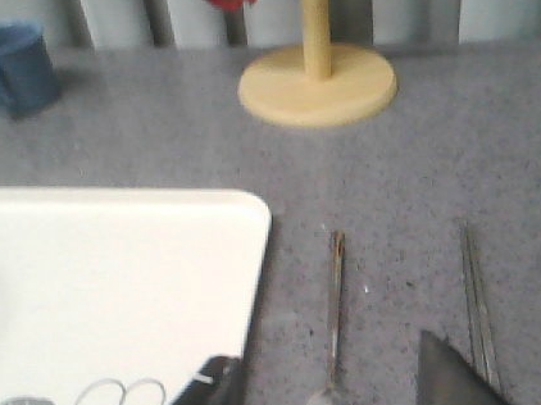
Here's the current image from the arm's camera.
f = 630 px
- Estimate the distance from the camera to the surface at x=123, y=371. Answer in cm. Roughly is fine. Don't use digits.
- thirty-six centimetres
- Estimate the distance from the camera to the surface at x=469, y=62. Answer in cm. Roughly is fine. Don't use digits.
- sixty-one centimetres
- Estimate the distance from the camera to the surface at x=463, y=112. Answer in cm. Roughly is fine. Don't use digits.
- fifty-four centimetres
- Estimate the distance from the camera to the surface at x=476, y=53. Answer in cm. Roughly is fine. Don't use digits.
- sixty-two centimetres
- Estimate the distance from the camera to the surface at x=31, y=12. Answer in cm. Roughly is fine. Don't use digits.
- seventy-two centimetres
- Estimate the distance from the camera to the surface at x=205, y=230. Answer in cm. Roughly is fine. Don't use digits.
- forty-five centimetres
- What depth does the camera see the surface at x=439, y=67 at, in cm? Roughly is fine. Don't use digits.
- sixty centimetres
